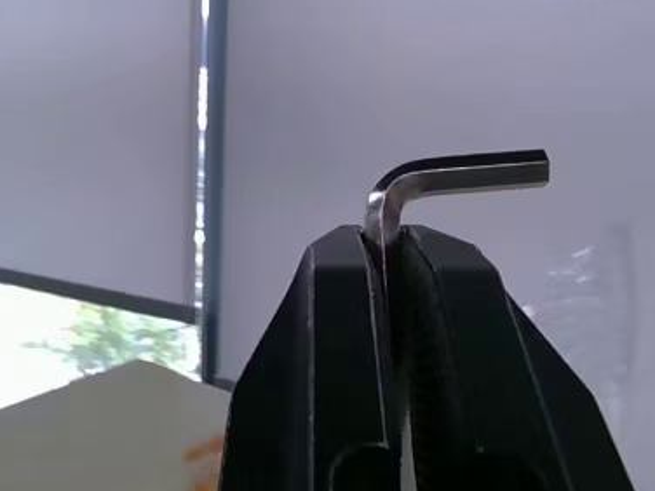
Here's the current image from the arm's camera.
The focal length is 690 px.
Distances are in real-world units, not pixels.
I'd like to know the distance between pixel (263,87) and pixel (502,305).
approx. 0.749 m
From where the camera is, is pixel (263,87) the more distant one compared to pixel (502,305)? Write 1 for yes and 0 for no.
1
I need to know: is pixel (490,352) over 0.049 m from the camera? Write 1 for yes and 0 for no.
1
